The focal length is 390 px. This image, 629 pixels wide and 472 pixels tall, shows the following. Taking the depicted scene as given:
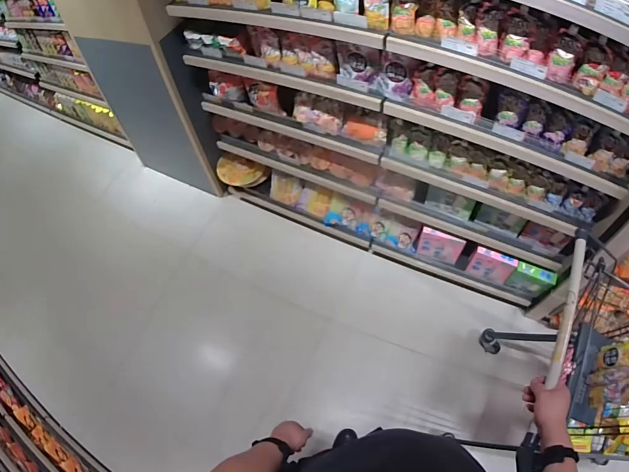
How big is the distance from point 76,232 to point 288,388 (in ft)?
4.958

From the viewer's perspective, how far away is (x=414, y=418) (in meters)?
1.445

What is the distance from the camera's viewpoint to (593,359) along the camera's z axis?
82.2cm

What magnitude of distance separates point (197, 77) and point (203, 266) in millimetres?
882

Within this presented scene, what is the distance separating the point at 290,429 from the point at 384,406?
3.059ft

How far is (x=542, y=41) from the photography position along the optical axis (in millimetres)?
699

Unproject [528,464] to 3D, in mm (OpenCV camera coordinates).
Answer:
(354, 402, 501)

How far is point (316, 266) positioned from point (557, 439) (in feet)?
4.511

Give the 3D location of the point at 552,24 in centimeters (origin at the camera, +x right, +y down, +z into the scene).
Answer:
(54.2, -45.8, 65.7)

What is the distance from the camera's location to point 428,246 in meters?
1.570

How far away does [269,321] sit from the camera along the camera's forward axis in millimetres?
1728

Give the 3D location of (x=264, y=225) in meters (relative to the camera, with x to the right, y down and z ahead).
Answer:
(-0.248, -0.049, 1.916)

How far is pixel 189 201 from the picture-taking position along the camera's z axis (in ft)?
6.475

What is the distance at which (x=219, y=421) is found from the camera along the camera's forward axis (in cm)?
150.4

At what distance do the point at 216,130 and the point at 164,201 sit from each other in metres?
0.552

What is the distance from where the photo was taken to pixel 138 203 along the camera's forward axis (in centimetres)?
197.6

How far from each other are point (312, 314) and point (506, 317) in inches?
34.73

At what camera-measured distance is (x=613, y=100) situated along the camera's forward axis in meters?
0.684

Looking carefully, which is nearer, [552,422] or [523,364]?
[552,422]
